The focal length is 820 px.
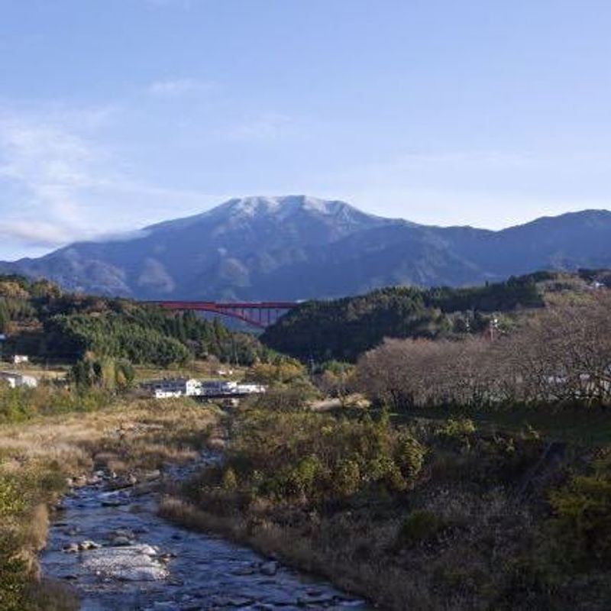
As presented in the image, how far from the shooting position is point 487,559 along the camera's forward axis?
68.7 ft

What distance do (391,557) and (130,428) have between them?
4737cm

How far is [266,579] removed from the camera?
22.5 m

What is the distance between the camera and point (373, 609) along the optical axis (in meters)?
19.7

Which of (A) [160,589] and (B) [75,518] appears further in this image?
(B) [75,518]

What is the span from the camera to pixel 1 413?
223 feet

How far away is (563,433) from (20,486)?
21785 mm

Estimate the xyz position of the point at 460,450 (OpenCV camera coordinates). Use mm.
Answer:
(5813, 5442, 30719)

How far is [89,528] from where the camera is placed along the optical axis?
30156 mm

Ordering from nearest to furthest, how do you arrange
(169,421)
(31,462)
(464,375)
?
1. (31,462)
2. (464,375)
3. (169,421)

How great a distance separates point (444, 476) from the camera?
29219 millimetres

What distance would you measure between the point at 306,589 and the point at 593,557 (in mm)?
7246

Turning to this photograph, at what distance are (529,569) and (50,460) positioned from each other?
33.9 m

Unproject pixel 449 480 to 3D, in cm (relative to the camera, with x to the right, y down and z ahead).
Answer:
(505, 613, 2883)

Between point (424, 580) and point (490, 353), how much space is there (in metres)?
36.0

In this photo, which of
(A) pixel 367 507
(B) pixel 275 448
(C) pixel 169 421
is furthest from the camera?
(C) pixel 169 421

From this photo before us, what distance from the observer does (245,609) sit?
19891 mm

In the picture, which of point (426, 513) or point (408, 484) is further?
point (408, 484)

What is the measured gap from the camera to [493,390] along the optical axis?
5916 centimetres

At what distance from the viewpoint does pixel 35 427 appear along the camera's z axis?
208ft

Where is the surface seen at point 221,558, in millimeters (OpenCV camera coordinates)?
(-2544, 7702, 24984)

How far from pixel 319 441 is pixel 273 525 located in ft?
21.0

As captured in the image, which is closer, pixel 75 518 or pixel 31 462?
pixel 75 518
